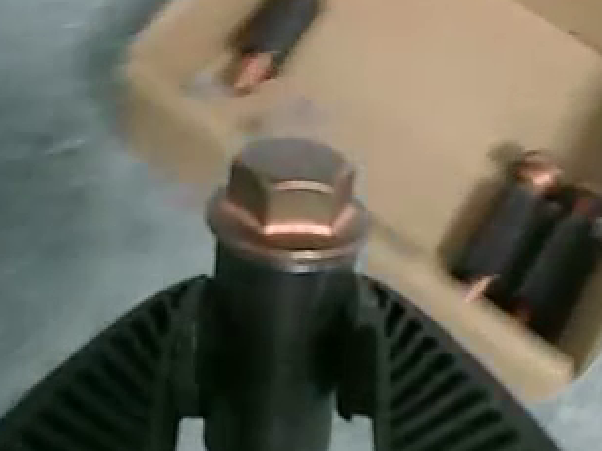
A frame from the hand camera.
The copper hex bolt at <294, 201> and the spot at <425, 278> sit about 128 millimetres from each other.
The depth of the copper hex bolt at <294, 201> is 114 millimetres.
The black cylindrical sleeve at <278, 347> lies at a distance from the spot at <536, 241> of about 185 millimetres.
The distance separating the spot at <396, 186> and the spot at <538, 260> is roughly 53 millimetres.
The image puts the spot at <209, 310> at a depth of 122 millimetres.
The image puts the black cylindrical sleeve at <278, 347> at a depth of 119 millimetres.
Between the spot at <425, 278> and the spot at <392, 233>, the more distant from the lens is the spot at <392, 233>.
